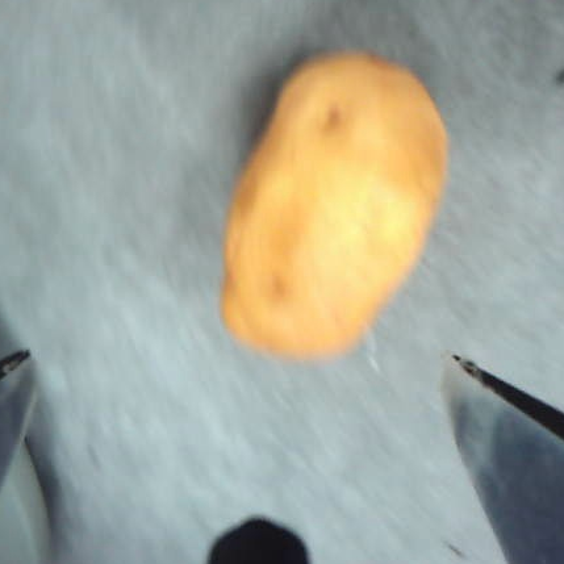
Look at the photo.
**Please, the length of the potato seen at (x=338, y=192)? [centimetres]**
Maybe 9.5 centimetres.

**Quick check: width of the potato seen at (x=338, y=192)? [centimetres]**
Something like 5.7 centimetres.

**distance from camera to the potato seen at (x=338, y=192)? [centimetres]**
Depth: 16.1 centimetres.

